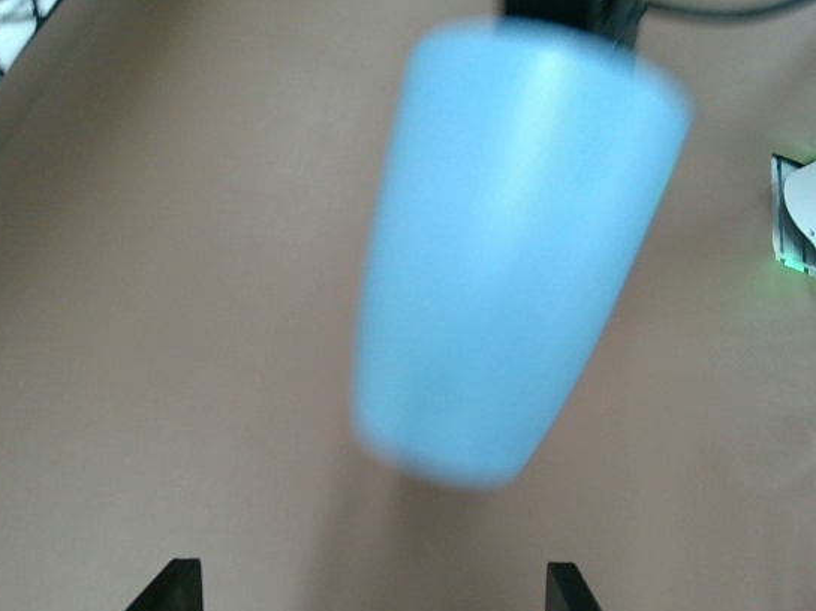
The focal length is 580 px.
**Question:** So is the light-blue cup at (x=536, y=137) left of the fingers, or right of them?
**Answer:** Right.

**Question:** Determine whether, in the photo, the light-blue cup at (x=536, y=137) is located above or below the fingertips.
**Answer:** Above.

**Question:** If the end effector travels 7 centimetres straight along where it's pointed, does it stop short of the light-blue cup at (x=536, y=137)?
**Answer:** No.

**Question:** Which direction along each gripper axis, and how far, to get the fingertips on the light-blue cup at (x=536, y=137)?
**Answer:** Right: 5.3 centimetres / up: 13.3 centimetres / forward: 4.6 centimetres.

